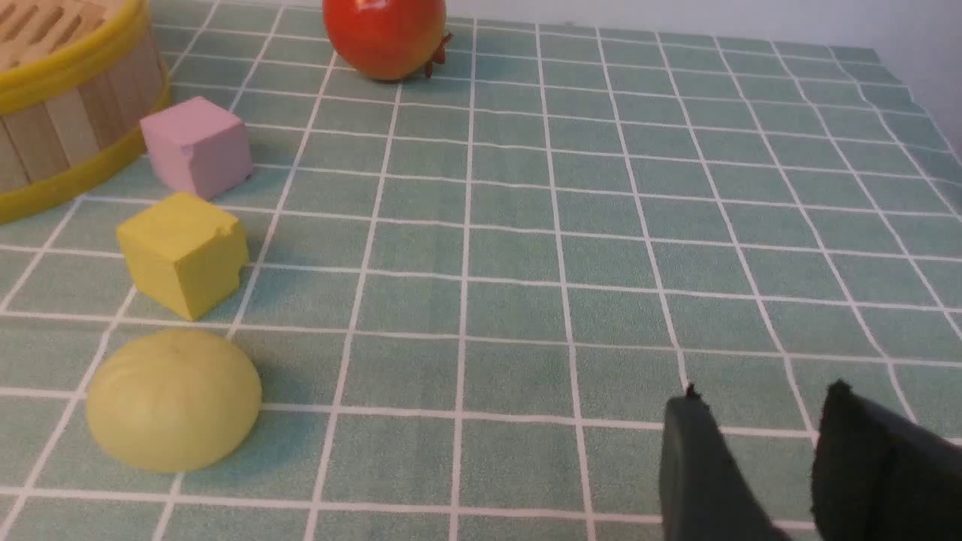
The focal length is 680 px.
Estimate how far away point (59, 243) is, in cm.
31.9
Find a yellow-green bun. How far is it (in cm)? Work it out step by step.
Pixel: (173, 400)
Edge pixels: (174, 329), (174, 472)
Apparent span = 472 - 329 = 143 px
Physical span ~ 4.9 cm
Distance = focal length * physical span / apparent span = 680 * 4.9 / 143 = 23.3 cm
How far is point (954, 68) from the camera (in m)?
0.551
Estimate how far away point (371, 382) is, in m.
0.279
